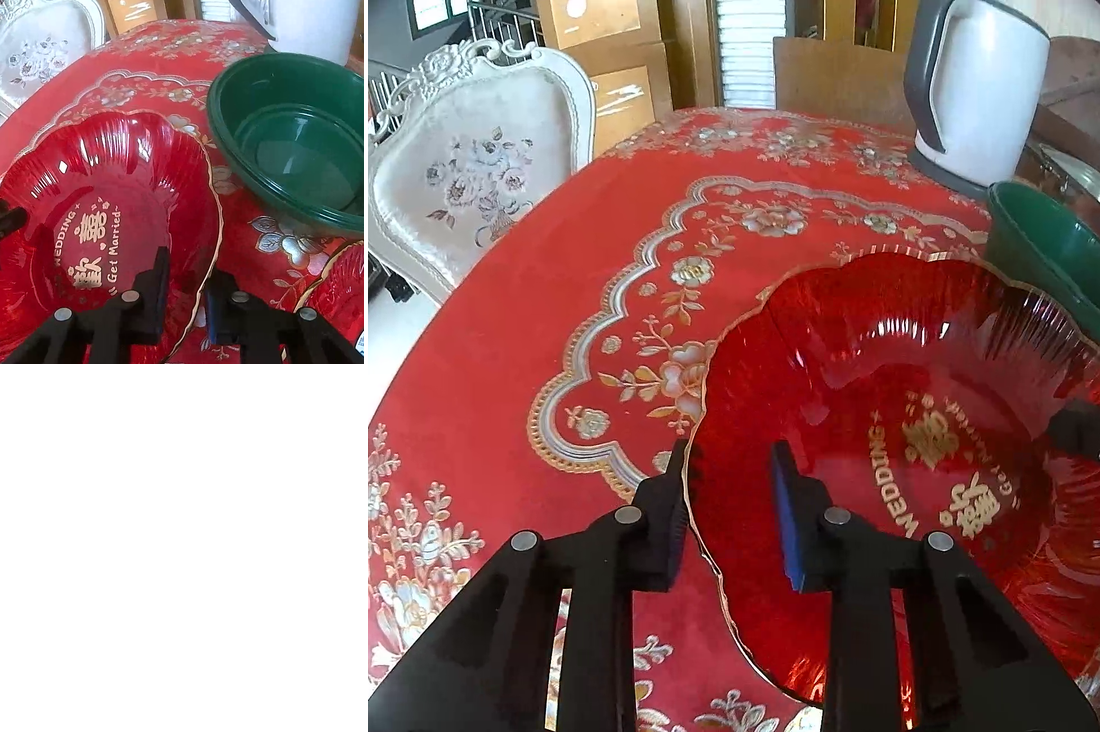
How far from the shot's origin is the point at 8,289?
4.77 inches

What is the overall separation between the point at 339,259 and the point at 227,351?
3.95 inches

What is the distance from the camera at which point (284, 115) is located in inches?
8.20

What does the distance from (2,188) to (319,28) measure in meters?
0.415

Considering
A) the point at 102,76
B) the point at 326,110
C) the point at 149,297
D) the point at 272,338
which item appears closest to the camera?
the point at 272,338

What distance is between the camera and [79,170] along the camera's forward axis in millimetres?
191

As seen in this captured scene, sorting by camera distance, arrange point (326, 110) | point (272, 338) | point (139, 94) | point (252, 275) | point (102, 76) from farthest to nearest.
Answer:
point (102, 76), point (139, 94), point (326, 110), point (252, 275), point (272, 338)

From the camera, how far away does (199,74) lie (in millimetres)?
283

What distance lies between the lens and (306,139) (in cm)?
19.3

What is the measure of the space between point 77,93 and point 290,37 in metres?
0.337

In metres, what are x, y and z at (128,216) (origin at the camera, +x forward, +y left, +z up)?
(0.168, 0.041, -0.026)

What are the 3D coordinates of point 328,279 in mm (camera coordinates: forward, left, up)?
(119, -101, -66)

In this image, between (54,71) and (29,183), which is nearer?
(29,183)

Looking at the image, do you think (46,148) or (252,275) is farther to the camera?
(46,148)

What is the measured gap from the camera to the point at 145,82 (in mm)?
292

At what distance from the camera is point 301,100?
0.207 metres

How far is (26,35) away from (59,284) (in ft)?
2.477

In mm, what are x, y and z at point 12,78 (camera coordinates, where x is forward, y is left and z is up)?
(520, 555, 353)

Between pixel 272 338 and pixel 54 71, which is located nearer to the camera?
pixel 272 338

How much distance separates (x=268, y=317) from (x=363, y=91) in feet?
0.745

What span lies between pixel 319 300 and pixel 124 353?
0.128 metres

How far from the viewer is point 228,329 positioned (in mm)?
64

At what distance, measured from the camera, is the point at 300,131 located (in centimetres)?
19.9
